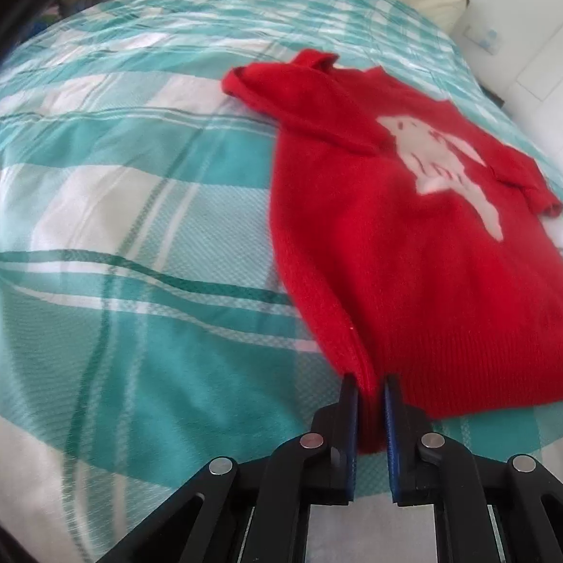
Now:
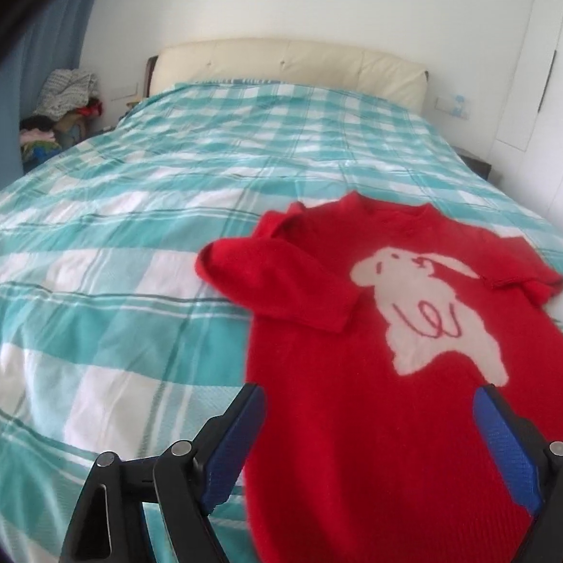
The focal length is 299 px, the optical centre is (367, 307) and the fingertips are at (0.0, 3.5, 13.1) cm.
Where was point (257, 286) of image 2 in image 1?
[292, 102]
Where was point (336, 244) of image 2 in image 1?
[362, 97]
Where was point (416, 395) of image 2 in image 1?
[430, 212]
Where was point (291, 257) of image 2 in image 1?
[329, 86]
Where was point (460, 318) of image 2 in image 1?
[468, 184]
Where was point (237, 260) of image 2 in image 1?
[273, 78]
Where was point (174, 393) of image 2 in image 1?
[177, 189]
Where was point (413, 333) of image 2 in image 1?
[429, 179]
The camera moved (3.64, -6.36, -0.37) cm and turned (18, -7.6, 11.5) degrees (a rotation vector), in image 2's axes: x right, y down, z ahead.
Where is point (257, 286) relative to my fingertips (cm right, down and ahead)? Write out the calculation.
Match in image 1: (292, 102)
Lens distortion: too large to triangulate
Depth: about 25.8 cm
Right of the camera: about -10.0 cm
Down from the camera: about -1.9 cm
Offset = (right, down, depth) - fingertips = (-10.0, -1.9, 25.8) - (0.0, 3.5, 13.1) = (-10.0, -5.4, 12.7) cm
Between the fingers? no
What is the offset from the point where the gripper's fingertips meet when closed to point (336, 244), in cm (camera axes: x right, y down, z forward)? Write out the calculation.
Match in image 1: (362, 97)
Lens distortion: too large to triangulate
Depth: about 35.5 cm
Right of the camera: about -3.8 cm
Down from the camera: about -7.6 cm
Offset = (right, down, depth) - fingertips = (-3.8, -7.6, 35.5) - (0.0, 3.5, 13.1) = (-3.8, -11.1, 22.4) cm
Between the fingers? no
